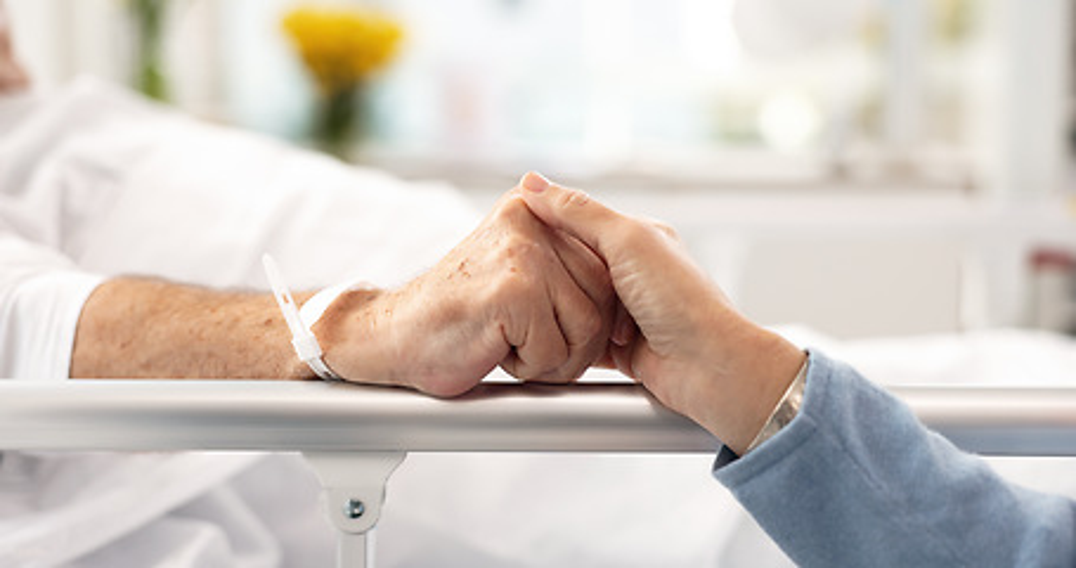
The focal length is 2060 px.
Prompt: How far back from the lens is the point at [126, 230], in inches?
Response: The camera is 61.8 inches from the point at [126, 230].

Prompt: Where along the depth axis is the white identification bracelet @ [296, 320], counting from the camera, in inches?
Response: That's 43.3 inches.

Prompt: What's the depth to the point at [786, 375], in inches?
Response: Somewhere near 41.7 inches.

Prompt: how far between the white identification bracelet @ [296, 320] and the point at [126, 230]
Use inches.
Response: Estimated: 20.0 inches.

